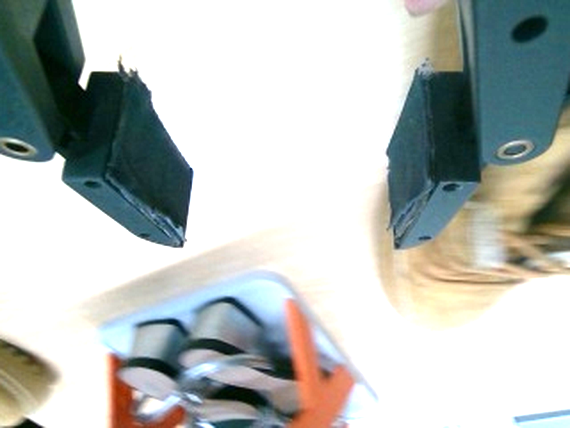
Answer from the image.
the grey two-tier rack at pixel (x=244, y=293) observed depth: 355 mm.
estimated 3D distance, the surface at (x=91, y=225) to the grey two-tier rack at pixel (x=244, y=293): 145 mm.
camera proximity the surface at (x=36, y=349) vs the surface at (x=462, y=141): The surface at (x=462, y=141).
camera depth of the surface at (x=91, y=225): 347 mm.
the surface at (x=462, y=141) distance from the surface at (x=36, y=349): 561 mm.
